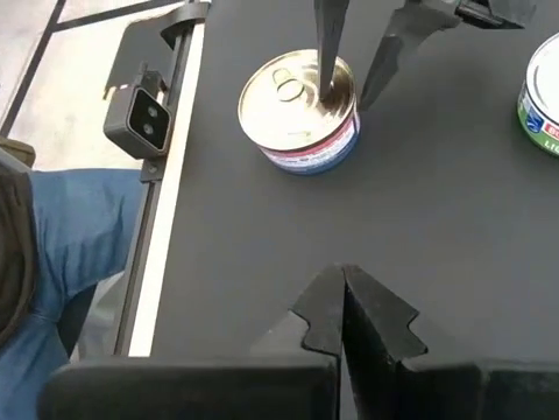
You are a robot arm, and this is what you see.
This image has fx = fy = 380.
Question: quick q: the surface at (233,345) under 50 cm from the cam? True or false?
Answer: true

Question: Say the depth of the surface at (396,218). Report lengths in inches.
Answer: About 9.9 in.

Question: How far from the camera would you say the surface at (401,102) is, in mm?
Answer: I'd say 285 mm.

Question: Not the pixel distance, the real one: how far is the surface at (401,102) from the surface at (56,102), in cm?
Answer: Close to 207.8 cm.

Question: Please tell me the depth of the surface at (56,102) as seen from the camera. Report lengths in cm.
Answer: The depth is 193.1 cm.

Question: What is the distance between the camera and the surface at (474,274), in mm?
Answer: Around 220 mm.

